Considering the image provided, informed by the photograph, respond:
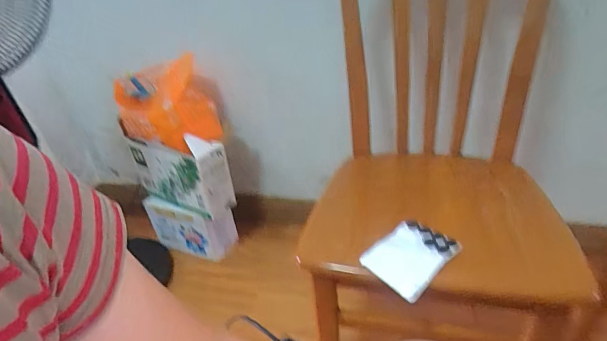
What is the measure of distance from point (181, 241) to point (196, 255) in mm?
70

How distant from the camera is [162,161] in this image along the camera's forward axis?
1.139 meters

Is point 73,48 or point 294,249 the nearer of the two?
point 294,249

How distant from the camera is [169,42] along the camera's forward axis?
1045 mm

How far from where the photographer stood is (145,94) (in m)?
1.226

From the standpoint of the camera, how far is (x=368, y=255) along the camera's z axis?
0.609 metres

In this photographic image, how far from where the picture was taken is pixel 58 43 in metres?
1.275

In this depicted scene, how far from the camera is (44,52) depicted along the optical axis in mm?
1280

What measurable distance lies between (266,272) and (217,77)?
60.8cm

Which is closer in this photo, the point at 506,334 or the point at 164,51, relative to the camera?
the point at 506,334

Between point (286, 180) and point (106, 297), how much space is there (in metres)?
1.199

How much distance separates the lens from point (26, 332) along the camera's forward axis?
177 mm

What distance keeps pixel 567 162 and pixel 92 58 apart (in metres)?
1.527

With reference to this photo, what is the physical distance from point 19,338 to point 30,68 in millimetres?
1470

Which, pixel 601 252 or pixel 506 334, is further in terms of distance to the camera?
pixel 601 252

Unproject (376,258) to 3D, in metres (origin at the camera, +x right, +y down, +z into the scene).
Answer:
(0.119, 0.143, 0.606)

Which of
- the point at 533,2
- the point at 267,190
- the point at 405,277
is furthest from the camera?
the point at 267,190

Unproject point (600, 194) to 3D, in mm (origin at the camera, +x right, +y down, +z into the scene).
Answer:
(849, 68, 1064)

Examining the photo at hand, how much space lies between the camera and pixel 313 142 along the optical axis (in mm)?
1266

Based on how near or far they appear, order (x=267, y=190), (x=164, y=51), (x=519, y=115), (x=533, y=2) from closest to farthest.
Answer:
1. (x=533, y=2)
2. (x=519, y=115)
3. (x=164, y=51)
4. (x=267, y=190)

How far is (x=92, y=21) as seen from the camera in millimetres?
1223

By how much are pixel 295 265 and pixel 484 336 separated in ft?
1.896

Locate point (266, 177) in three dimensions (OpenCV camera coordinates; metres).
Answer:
(-0.142, 0.027, 1.424)
